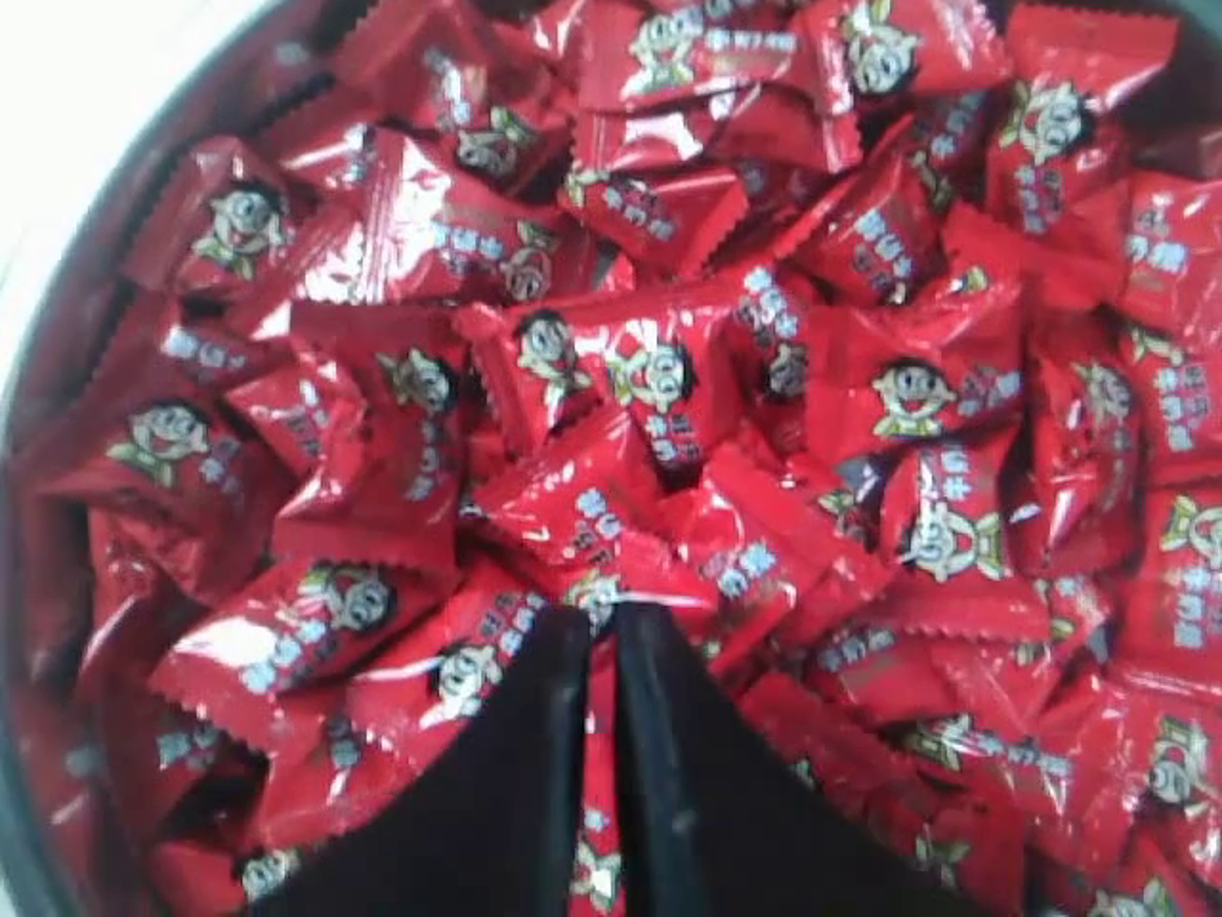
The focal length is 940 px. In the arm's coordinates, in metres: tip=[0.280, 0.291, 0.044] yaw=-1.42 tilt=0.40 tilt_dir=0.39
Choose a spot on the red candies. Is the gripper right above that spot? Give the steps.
Red candies: pixel (652, 365)
Going straight down, the gripper lands at: (615, 632)
Offset right in the picture ≈ 0.004 m
Offset up in the picture ≈ 0.041 m
Picture right, in the arm's axes = (cos(yaw), sin(yaw)) = (cos(-1.42), sin(-1.42)) = (0.150, -0.989)
Picture up, in the arm's axes = (-sin(yaw), cos(yaw)) = (0.989, 0.150)
Move = offset right × picture right + offset up × picture up = 0.004 × (0.150, -0.989) + 0.041 × (0.989, 0.150) = (0.041, 0.002) m
New position = tip + move = (0.280, 0.291) + (0.041, 0.002) = (0.321, 0.293) m
Distance to move = √(0.041² + 0.002²) = 0.041 m
Lined up (within 0.02 m)? 0.041 ≥ 0.02, so no
